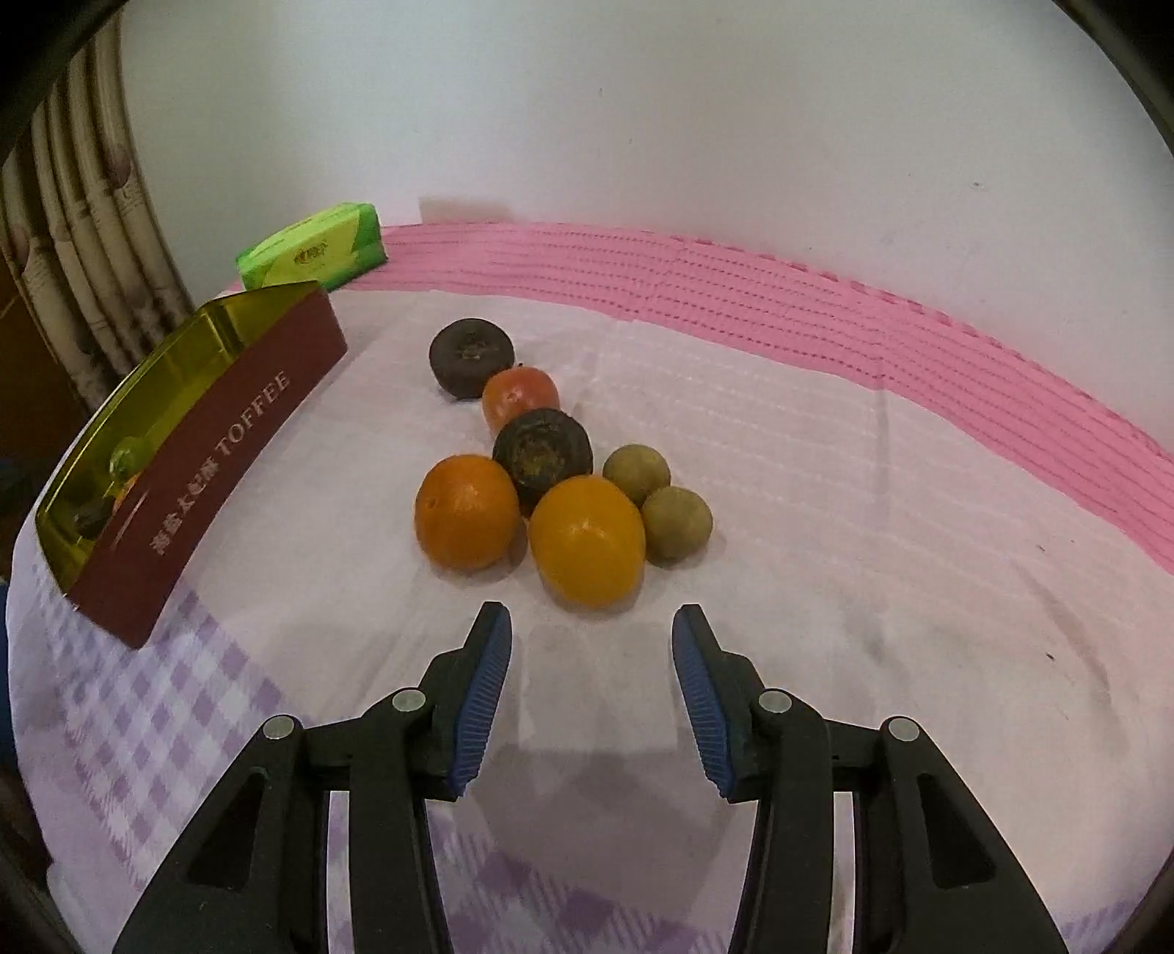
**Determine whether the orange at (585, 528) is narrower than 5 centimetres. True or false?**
true

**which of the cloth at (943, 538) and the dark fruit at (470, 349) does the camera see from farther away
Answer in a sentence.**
Seen from the camera, of the cloth at (943, 538) and the dark fruit at (470, 349) the further one is the dark fruit.

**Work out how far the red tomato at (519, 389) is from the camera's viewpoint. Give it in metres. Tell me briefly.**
The red tomato at (519, 389) sits 0.174 metres from the camera.

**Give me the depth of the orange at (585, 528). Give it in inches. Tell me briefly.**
The orange at (585, 528) sits 5.1 inches from the camera.

